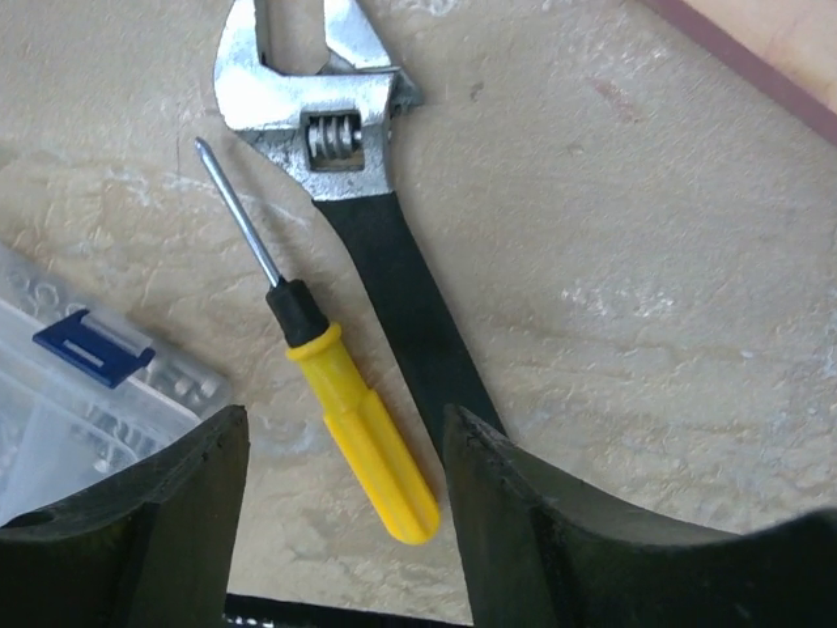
Q: remaining TCP advance to the screwdriver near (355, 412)? Tell me briefly.
A: Close to 0.018 meters.
Q: What lateral offset separates the screwdriver from the gripper's fingertips? Answer in a sentence.
A: That's 0.003 meters right.
Q: how far from the wrench are the gripper tips right now
Tell me briefly.
A: Close to 0.081 meters.
